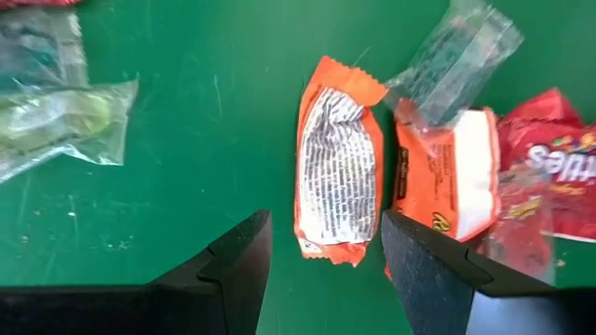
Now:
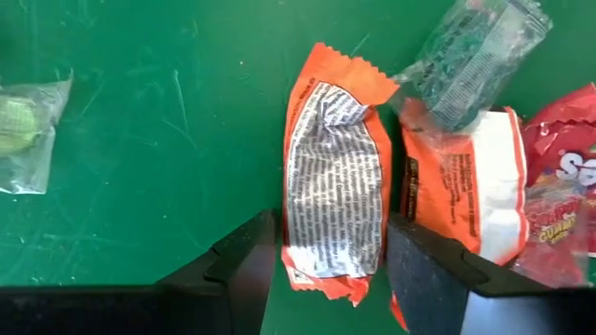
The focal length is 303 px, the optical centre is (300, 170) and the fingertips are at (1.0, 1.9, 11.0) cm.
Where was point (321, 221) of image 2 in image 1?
[327, 197]
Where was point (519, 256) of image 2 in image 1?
[490, 228]
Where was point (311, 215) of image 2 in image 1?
[319, 193]
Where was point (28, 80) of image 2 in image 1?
[105, 81]
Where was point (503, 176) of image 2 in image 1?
[478, 163]
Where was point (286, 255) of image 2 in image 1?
[298, 228]
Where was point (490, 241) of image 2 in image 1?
[466, 215]
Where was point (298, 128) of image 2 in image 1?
[308, 124]
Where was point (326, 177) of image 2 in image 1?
[331, 163]
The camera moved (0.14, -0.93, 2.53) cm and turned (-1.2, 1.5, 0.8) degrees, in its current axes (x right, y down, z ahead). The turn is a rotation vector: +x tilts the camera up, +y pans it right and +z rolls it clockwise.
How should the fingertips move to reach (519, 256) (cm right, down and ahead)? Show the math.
In image 1: (490, 228)
Lens distortion: small
Without the rotation = (490, 228) rotated by (1.2, -1.5, -0.8) degrees = (479, 218)
Parallax in x = 479 - 519 = -40 px
Pixels from centre = 479 - 300 = 179 px
Depth = (focal length * move right - pixels from centre * move ahead) / parallax = (303 * 0.14 - 179 * 2.53) / (-40) = (42.42 - 452.87) / (-40) = -410.45 / (-40) = 10.3 cm
Right of the camera = (x - centre x) * depth / focal length = (519 - 300) * 10.3 / 303 = 7.4 cm
Down from the camera = (y - centre y) * depth / focal length = (256 - 170) * 10.3 / 303 = 2.9 cm
Offset = (right, down, depth) - fingertips = (7.4, 2.9, 10.3) - (1.0, 1.9, 11.0) = (6.4, 1.0, -0.7) cm
Between the fingers? no
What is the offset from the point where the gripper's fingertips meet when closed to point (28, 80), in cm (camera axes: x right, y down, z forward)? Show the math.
In image 1: (105, 81)
Lens distortion: small
Without the rotation = (105, 81) rotated by (1.2, -1.5, -0.8) degrees = (91, 75)
Parallax in x = 91 - 28 = 63 px
Pixels from centre = 91 - 300 = -209 px
Depth = (focal length * move right - pixels from centre * move ahead) / parallax = (303 * 0.14 - (-209) * 2.53) / 63 = (42.42 - (-528.77)) / 63 = 571.19 / 63 = 9.1 cm
Right of the camera ~ -8.3 cm
Down from the camera ~ -2.7 cm
Offset = (right, down, depth) - fingertips = (-8.3, -2.7, 9.1) - (1.0, 1.9, 11.0) = (-9.3, -4.6, -1.9) cm
Between the fingers? no
